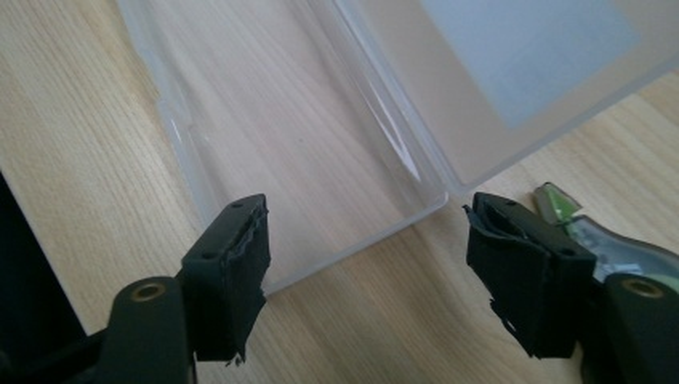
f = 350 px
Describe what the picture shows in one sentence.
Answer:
A robot gripper's two dark jaws are held over a light wood-grain surface with an open, clear plastic case on it and a shiny, partly green item at the right.
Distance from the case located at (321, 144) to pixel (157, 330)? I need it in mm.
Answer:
88 mm
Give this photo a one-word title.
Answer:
Container
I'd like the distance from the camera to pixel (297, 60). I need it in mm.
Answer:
141 mm
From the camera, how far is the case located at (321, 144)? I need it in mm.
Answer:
131 mm
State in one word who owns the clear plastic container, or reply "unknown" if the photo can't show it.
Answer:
Unknown
